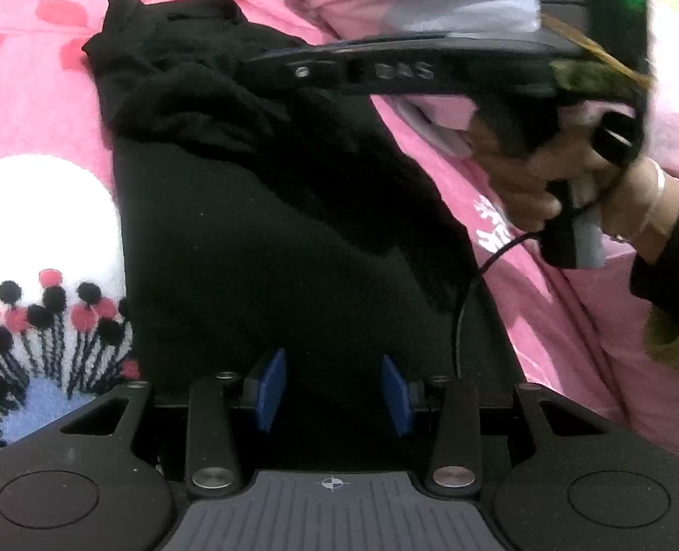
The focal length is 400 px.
Tell me the distance from the camera to the black garment @ (267, 212). Answer in a sentence. It's about 7.6in away.
How far is pixel (19, 226) from me, looking through this camera? Answer in a sentence. It's about 5.1in away.
I'm trying to figure out if pixel (196, 267) or pixel (258, 131) is closer to the camera. Which? Tell me briefly. Pixel (196, 267).
Which one is more distant from the lens: pixel (403, 119) or pixel (75, 227)? Tell me briefly. Farther: pixel (403, 119)
Depth-wise, which is further back, pixel (148, 116) or pixel (18, 436)? Tell me briefly. Looks like pixel (148, 116).
Can you measure pixel (75, 227) to pixel (19, 226)? Tell me briefly. Roughly 1.0in.
